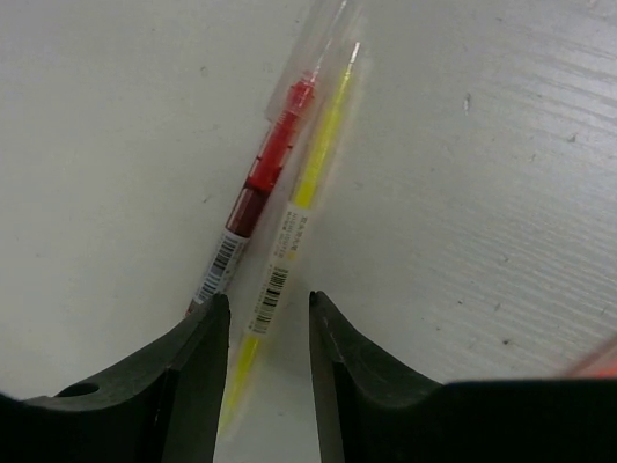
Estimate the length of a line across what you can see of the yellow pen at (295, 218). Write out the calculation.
Physical size ≈ 14.6 cm
Opposite edges: (221, 427), (358, 42)
Size in the image = √((358 - 221)² + (427 - 42)²) = 409 px
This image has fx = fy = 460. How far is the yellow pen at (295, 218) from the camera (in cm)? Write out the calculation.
Depth = focal length × physical size / size in the image = 460 × 14.6 / 409 = 16.4 cm
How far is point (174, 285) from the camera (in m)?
0.176
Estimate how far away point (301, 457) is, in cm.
16.6
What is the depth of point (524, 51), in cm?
12.8
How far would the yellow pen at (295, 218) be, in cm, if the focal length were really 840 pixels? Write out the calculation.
Depth = focal length × physical size / size in the image = 840 × 14.6 / 409 = 30.0 cm
